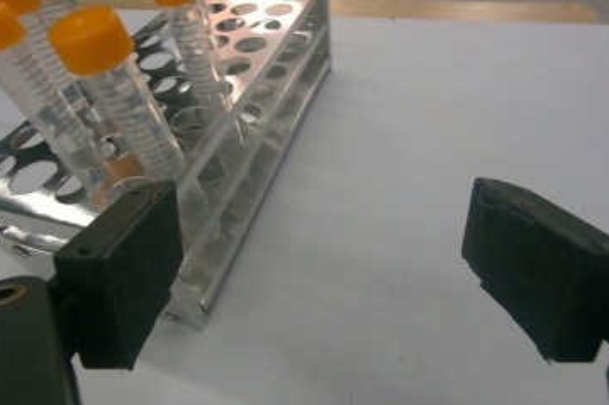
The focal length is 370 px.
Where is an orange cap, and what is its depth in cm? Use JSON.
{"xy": [90, 39], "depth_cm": 10.5}
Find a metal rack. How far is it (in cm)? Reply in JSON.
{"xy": [273, 33], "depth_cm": 21.4}
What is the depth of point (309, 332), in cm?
17.2
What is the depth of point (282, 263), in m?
0.198
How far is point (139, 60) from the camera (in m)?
0.209
